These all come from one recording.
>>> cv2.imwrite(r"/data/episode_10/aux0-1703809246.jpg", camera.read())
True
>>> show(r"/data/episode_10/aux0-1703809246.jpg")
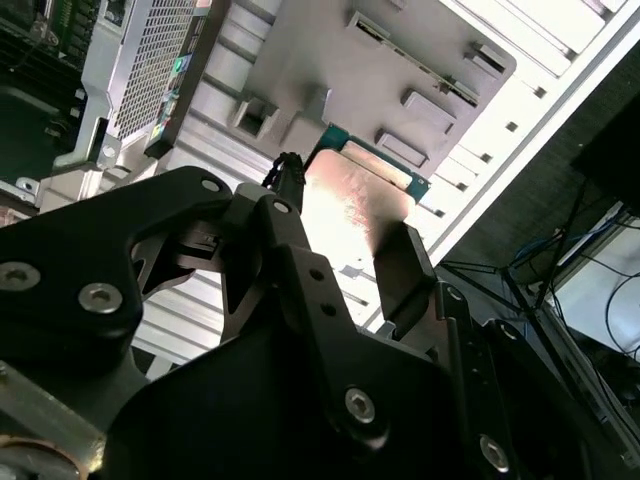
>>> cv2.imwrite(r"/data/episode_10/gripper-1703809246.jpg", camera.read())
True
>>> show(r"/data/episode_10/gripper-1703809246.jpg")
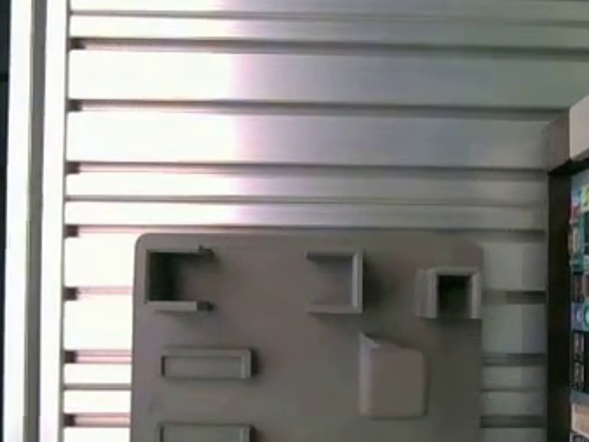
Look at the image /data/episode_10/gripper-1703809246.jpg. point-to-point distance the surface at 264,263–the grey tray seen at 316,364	7.1cm
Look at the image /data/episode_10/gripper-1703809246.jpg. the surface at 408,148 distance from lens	44.3cm
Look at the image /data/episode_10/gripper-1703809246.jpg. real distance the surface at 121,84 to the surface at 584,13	30.2cm
